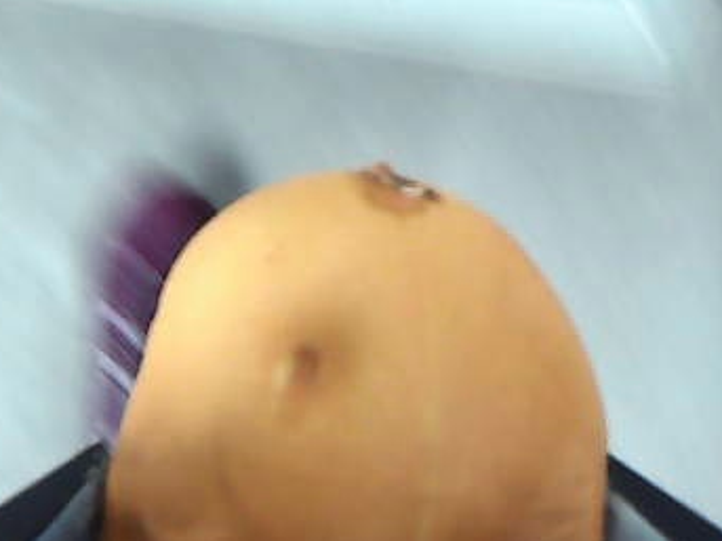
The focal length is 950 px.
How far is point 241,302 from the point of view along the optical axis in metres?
0.105

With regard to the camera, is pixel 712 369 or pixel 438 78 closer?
pixel 712 369

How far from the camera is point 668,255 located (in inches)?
10.09

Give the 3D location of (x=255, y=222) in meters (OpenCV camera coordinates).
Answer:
(-0.012, -0.006, 0.112)

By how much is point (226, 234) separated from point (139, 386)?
2.1cm

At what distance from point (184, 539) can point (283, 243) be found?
35mm

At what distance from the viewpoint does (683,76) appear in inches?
9.86

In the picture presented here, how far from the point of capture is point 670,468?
0.852 ft

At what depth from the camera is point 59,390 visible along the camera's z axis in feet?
1.337

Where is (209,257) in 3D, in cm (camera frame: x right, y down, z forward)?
(-1.8, -0.1, 11.2)

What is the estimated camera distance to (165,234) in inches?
12.78

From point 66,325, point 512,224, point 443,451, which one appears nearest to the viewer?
point 443,451

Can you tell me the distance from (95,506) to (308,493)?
35 mm

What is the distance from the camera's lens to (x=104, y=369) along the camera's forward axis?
33.6 centimetres

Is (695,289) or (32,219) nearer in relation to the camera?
(695,289)

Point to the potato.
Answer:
(350, 497)

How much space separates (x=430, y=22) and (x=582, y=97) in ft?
0.182

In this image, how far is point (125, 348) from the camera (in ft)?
1.072
